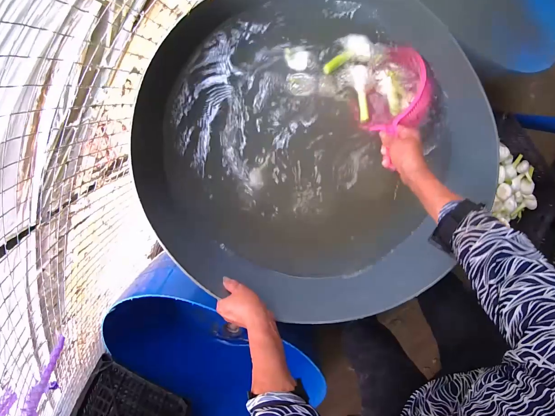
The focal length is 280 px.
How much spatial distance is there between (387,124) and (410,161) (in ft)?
0.38

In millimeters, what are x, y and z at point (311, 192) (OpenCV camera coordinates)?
(65, -29, 527)

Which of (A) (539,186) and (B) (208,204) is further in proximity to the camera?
(A) (539,186)

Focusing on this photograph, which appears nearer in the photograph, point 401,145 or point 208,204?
point 401,145

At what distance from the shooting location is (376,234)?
0.58 meters

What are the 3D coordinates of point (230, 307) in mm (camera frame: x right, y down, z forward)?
(-79, 159, 425)

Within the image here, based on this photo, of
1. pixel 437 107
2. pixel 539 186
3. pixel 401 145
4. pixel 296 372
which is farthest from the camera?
pixel 539 186

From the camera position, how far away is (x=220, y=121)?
48.7cm

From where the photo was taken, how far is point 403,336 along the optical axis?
1.04 metres

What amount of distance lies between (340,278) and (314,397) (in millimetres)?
318

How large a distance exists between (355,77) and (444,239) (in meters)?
0.33

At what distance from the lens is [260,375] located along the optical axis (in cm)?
32.7

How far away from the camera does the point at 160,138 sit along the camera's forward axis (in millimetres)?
470

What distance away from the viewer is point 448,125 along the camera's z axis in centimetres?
46.7

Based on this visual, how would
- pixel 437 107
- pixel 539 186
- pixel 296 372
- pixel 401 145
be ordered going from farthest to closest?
pixel 539 186 > pixel 296 372 > pixel 437 107 > pixel 401 145

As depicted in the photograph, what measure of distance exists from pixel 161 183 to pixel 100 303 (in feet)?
1.39

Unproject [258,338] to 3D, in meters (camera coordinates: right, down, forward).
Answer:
(-0.032, 0.188, 0.371)

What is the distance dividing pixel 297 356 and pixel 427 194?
41.1 centimetres

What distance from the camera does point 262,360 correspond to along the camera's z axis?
34.4cm

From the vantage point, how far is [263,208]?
21.47 inches

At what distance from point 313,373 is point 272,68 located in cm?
62.6

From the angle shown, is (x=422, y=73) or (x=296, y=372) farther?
(x=296, y=372)

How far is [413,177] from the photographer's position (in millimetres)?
390
